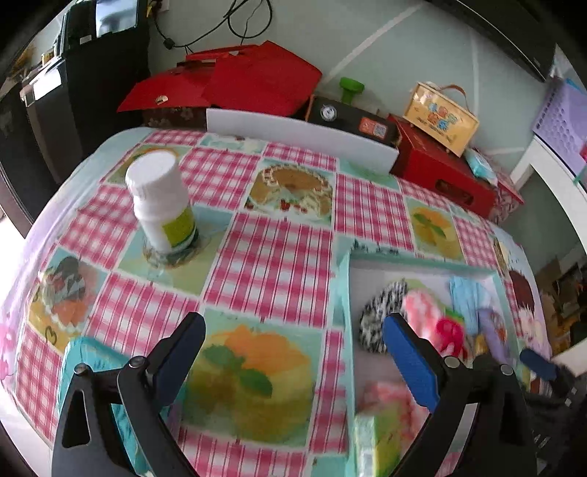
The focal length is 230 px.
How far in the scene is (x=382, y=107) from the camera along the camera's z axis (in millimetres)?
551

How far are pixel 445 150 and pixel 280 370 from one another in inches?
25.23

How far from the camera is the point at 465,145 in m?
0.41

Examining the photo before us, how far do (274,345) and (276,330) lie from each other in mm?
15

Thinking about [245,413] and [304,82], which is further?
[304,82]

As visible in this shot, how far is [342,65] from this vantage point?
47.3 centimetres

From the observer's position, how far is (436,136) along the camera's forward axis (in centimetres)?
45.8

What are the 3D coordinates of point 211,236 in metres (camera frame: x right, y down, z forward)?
(-0.092, -0.018, 0.246)

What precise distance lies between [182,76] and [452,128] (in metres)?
0.72

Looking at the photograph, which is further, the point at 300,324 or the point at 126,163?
the point at 126,163

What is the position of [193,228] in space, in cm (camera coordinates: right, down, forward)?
(-10.6, -2.6, 22.6)

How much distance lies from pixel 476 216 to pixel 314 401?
0.51m

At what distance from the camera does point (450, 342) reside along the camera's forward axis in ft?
0.46

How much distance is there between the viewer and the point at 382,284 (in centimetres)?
24.0

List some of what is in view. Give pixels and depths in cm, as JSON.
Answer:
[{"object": "white bottle", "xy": [161, 206], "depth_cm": 16.8}]

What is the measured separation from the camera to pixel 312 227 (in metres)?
0.27

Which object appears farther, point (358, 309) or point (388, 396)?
point (358, 309)

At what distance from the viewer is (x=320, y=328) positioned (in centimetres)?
20.4
